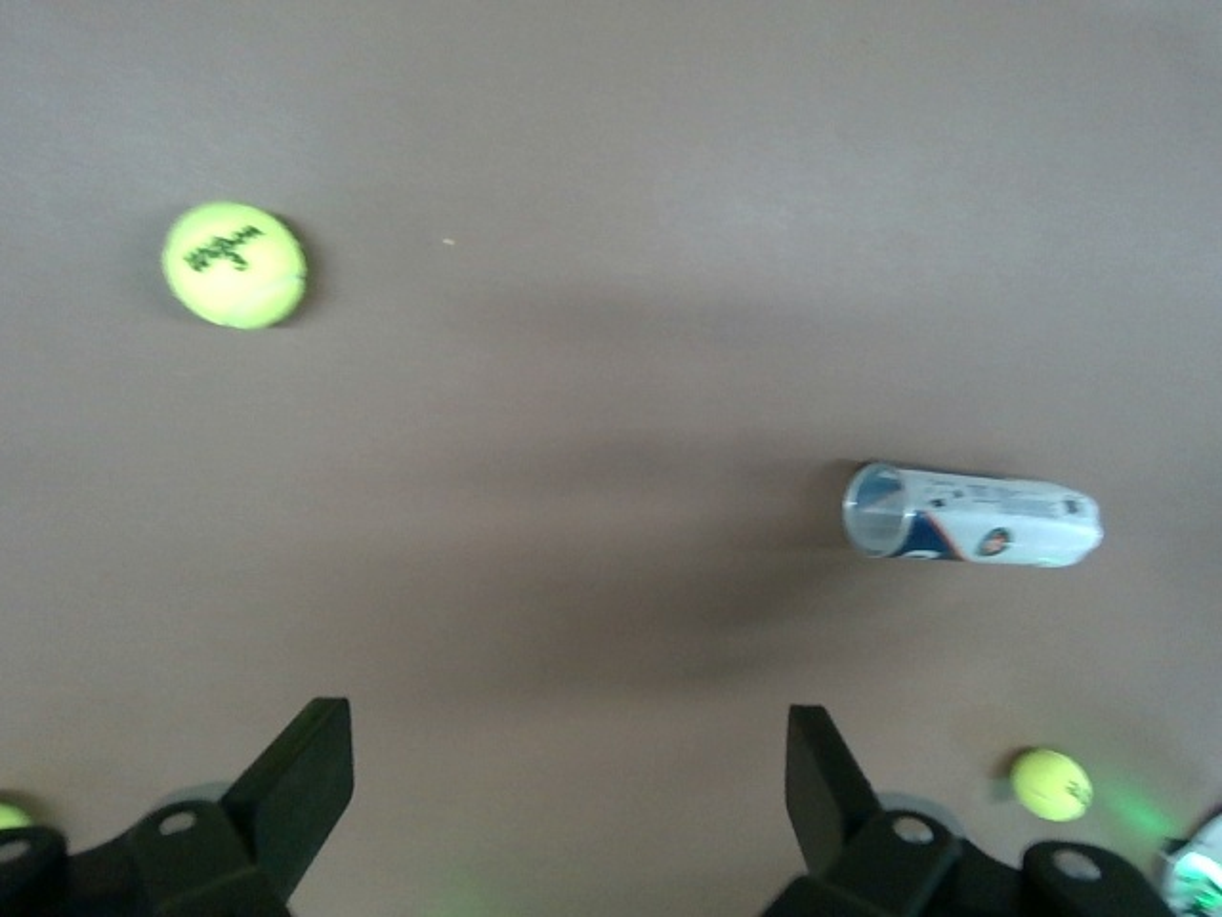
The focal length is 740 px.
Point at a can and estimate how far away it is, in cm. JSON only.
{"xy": [923, 514], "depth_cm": 56.9}
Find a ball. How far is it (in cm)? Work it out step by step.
Location: (231, 258)
Edge pixels: (234, 203), (234, 327)
Size in the image = 327 - 203 = 124 px
Actual size: about 6.6 cm
Distance from the camera = focal length * actual size / size in the image = 740 * 6.6 / 124 = 39.4 cm
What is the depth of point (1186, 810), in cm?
90.9
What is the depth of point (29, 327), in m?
0.423
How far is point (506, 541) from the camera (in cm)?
54.6
